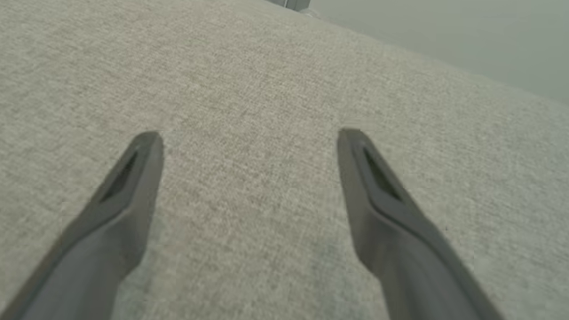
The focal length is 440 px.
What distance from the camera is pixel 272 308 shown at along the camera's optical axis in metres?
0.11

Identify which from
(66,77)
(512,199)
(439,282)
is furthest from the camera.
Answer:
(512,199)

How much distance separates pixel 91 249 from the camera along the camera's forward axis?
0.235ft

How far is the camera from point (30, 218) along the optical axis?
0.337ft

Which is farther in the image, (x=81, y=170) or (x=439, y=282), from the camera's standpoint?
(x=81, y=170)

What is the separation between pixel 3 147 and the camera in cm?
11.5

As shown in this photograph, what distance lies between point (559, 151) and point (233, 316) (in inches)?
6.74

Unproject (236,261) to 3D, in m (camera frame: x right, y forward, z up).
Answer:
(-0.012, 0.113, -0.025)

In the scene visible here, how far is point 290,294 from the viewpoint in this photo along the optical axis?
111 mm

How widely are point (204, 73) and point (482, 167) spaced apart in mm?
113

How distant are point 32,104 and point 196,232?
70 mm

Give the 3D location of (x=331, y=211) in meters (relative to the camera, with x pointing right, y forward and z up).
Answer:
(0.014, 0.135, -0.015)

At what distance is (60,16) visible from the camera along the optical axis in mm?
175

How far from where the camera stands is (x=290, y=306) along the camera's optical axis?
10.9cm

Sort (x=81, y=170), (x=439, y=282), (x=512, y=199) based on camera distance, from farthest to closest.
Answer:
(x=512, y=199) > (x=81, y=170) > (x=439, y=282)

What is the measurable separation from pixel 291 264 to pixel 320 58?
0.12m

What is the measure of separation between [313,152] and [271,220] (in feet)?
0.12

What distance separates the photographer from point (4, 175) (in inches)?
4.30

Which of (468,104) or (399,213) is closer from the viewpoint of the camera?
(399,213)

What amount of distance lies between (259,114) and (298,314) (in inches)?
2.94

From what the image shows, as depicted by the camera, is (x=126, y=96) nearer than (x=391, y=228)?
No

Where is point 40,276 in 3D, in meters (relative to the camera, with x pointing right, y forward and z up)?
(-0.038, 0.066, -0.018)

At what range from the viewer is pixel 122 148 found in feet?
0.42
